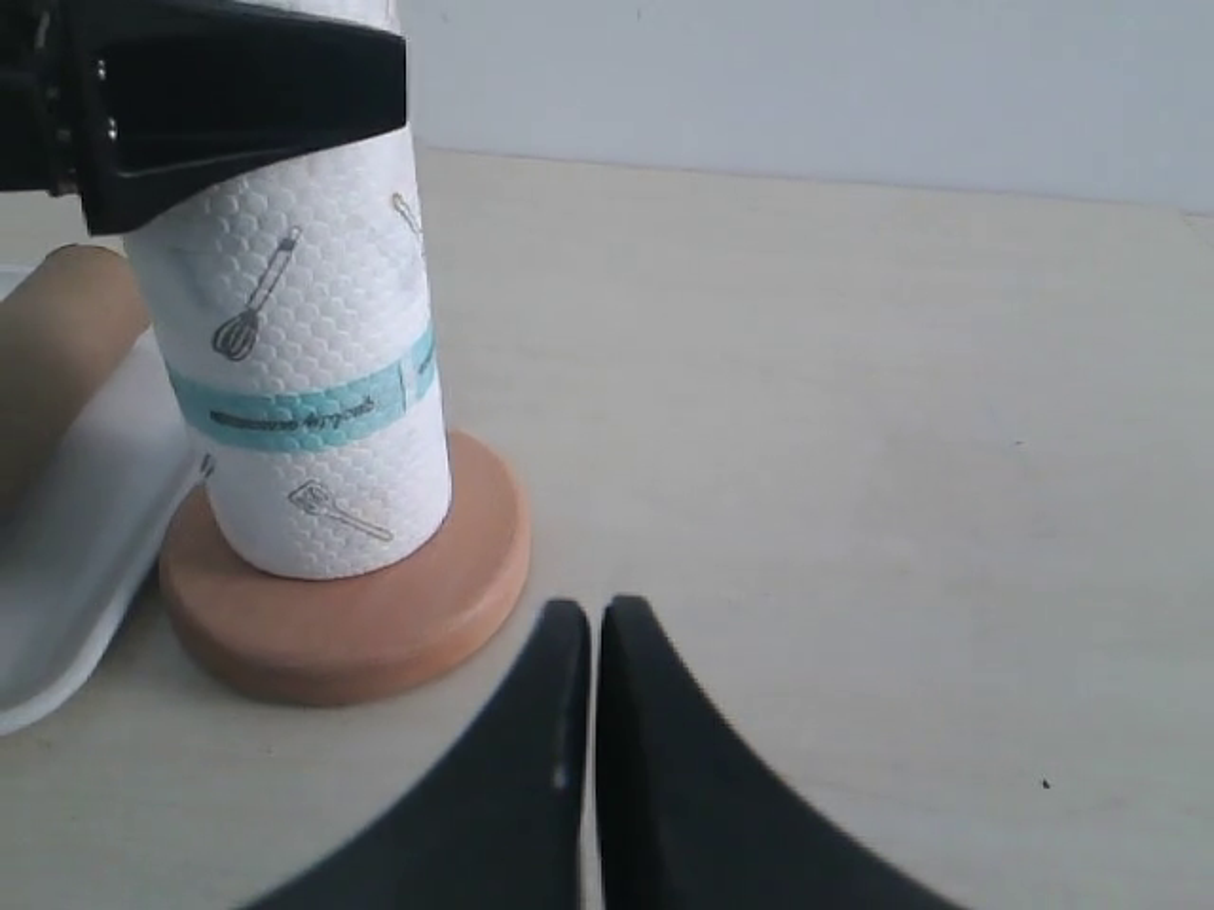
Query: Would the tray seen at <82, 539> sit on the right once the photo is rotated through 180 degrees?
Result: yes
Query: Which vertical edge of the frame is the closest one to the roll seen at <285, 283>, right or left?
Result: left
